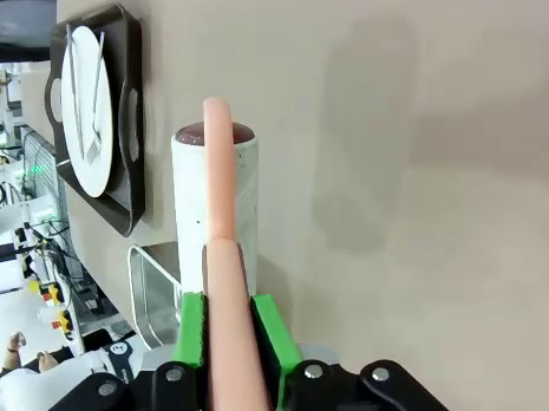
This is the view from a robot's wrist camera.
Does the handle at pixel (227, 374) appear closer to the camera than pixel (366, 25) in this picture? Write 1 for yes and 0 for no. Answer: 1
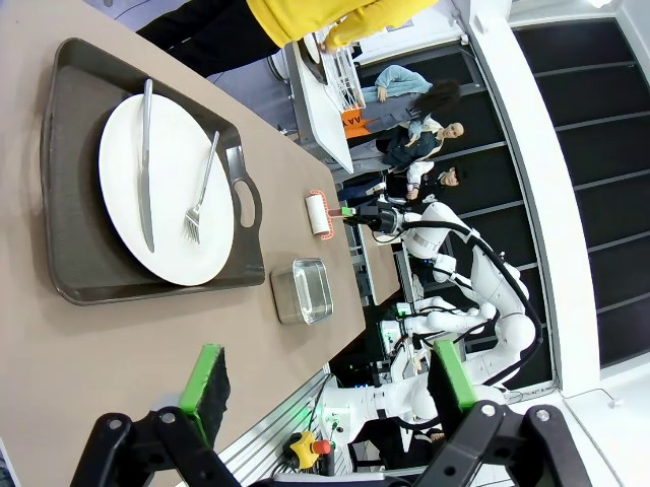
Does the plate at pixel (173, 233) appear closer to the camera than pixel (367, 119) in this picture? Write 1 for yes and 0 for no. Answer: 1
